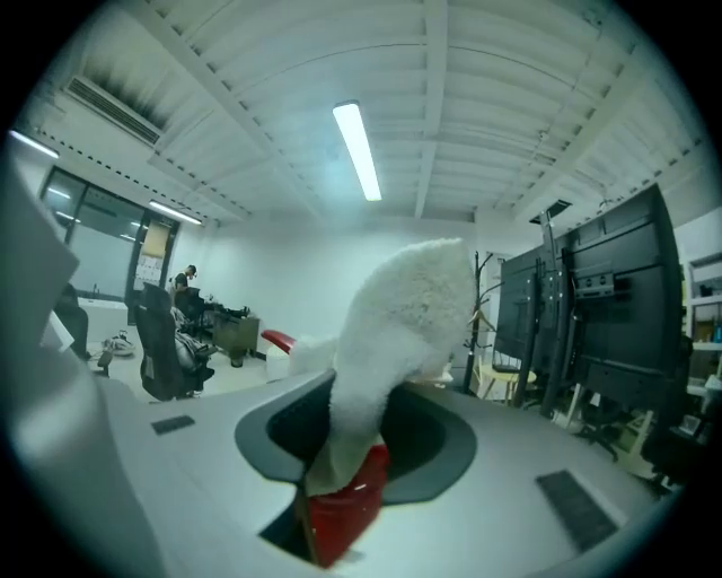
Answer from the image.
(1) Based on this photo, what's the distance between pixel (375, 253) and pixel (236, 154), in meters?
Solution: 2.385 meters.
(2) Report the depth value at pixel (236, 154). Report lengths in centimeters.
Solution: 156.8 centimeters.
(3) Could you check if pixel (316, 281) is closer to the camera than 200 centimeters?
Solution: No.
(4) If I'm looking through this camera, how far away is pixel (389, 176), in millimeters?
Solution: 1977 millimeters.
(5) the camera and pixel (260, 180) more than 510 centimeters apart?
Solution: No.
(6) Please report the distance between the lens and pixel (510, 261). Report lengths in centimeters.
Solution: 103.2 centimeters.
